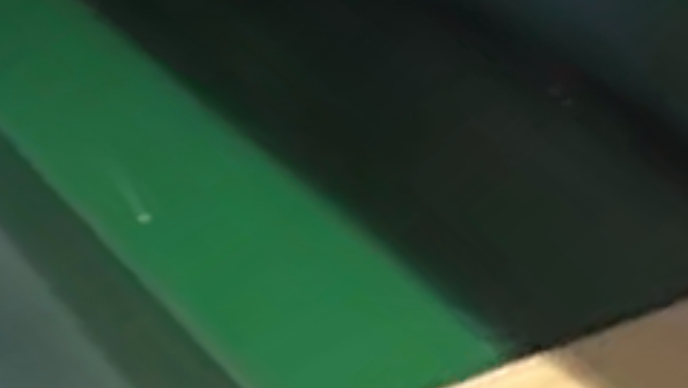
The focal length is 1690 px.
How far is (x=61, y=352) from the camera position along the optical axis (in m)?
0.79

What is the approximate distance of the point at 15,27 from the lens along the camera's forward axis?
1245mm

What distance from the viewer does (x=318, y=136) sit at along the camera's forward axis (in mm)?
1377

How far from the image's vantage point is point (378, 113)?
1.38 m
